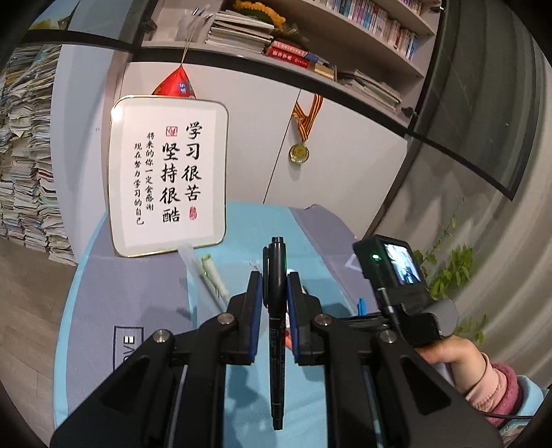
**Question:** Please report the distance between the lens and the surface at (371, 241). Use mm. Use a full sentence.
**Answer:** The distance from the camera to the surface at (371, 241) is 178 mm.

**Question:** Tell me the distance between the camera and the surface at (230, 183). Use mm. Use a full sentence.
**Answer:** The distance from the camera to the surface at (230, 183) is 653 mm.

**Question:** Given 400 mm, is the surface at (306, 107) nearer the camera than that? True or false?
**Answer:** False

